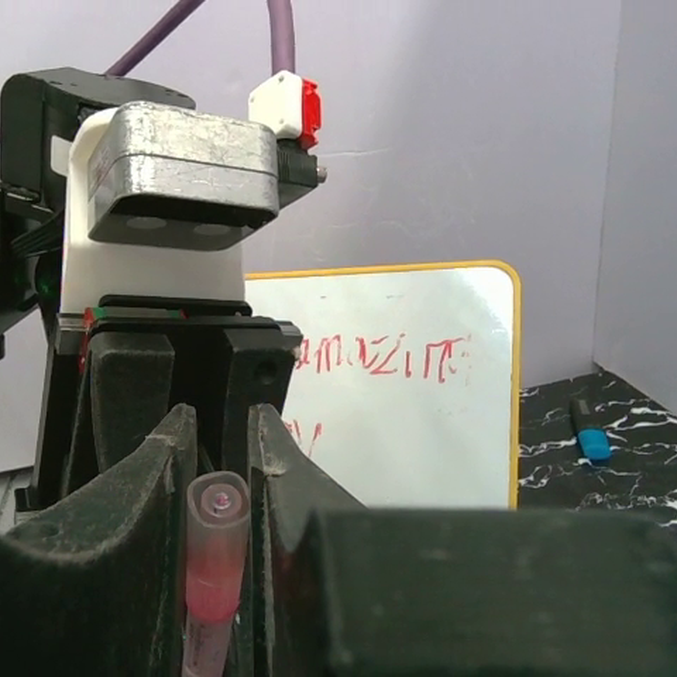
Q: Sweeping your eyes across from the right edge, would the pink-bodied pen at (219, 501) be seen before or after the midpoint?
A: after
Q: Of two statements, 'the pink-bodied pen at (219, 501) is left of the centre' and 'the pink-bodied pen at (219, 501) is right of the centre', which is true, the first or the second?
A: the first
